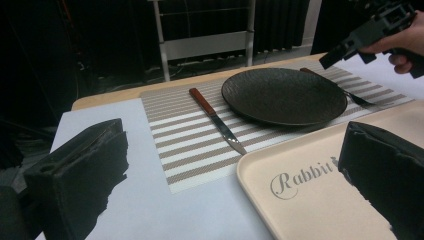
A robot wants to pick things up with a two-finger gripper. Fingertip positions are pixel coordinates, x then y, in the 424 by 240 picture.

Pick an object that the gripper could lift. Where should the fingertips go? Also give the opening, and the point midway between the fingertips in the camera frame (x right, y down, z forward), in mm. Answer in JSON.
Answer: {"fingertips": [[195, 109], [213, 104]], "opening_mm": 34, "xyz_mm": [-11, -22, 382]}

